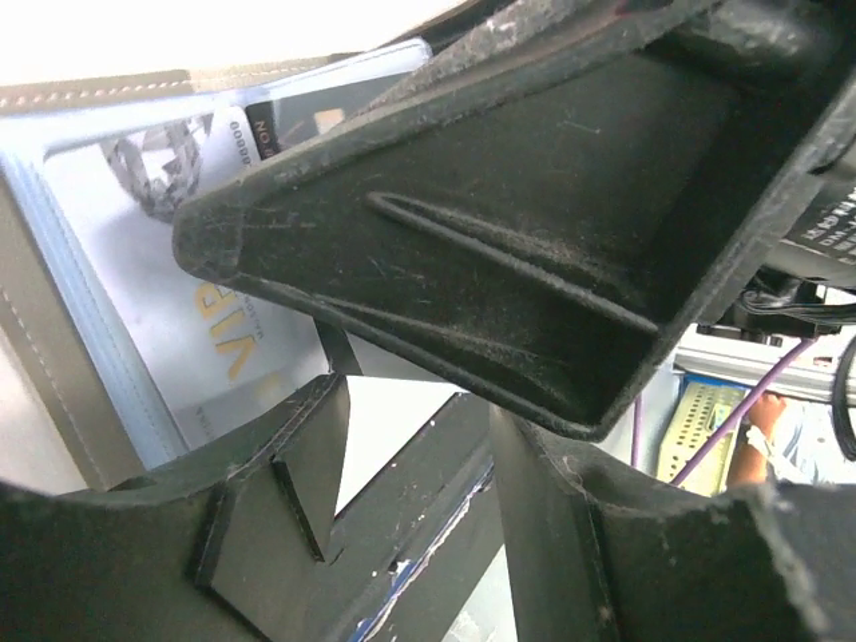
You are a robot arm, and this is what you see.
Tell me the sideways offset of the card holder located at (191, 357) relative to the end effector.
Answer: left 5.7 cm
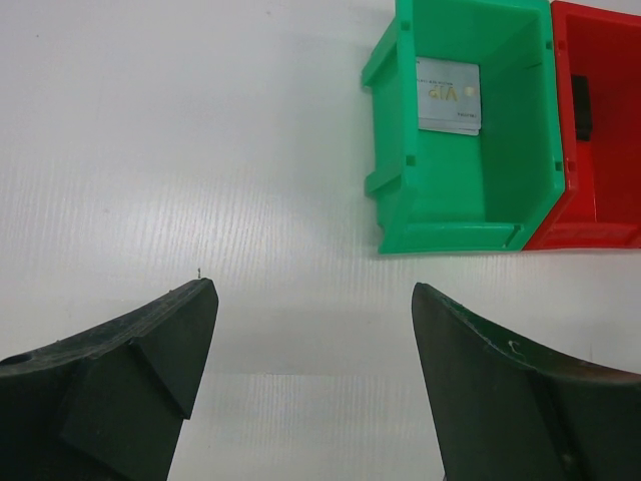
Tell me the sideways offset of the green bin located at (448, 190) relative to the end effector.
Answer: right 10.7 cm
